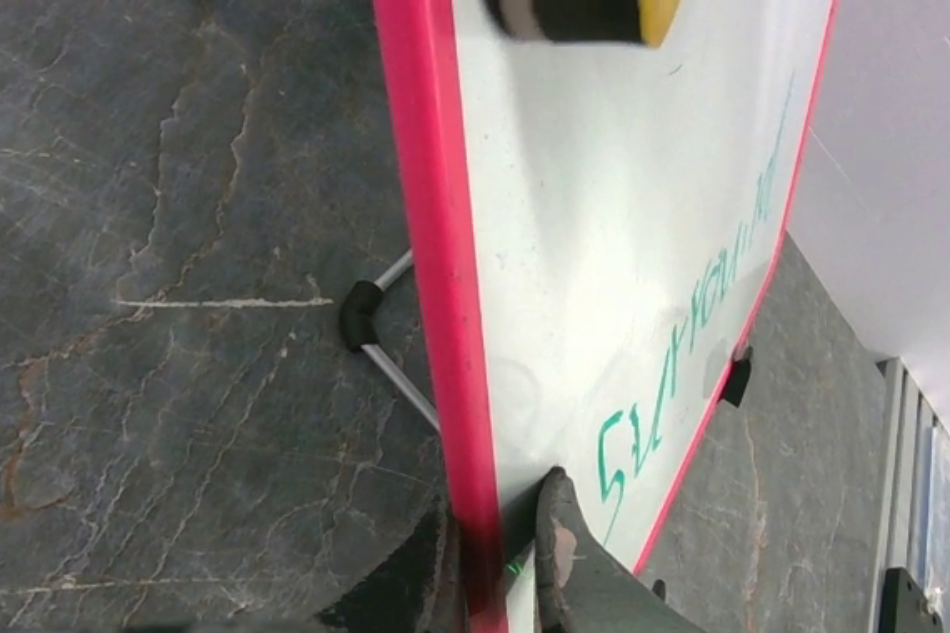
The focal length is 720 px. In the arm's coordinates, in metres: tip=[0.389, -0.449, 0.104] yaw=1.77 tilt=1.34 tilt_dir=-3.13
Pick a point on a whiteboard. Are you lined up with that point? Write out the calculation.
Whiteboard: at (597, 157)
Spot straight below the gripper: (305, 557)
Error right in the image: about -0.017 m (measured in the arm's xy plane; from this camera angle, the point appears right of the landing spot)
Error up in the image: about 0.044 m
Image right, in the arm's axes = (cos(yaw), sin(yaw)) = (cos(1.77), sin(1.77)) = (-0.198, 0.980)
Image up, in the arm's axes = (-sin(yaw), cos(yaw)) = (-0.980, -0.198)
Move = error right * image right + error up * image up = -0.017 * (-0.198, 0.980) + 0.044 * (-0.980, -0.198) = (-0.040, -0.025) m
New position = tip + move = (0.389, -0.449) + (-0.040, -0.025) = (0.349, -0.474) m
Length of the move = sqrt((-0.040)^2 + (-0.025)^2) = 0.047 m
Lined up (within 0.02 m)? 0.047 >= 0.02, so no
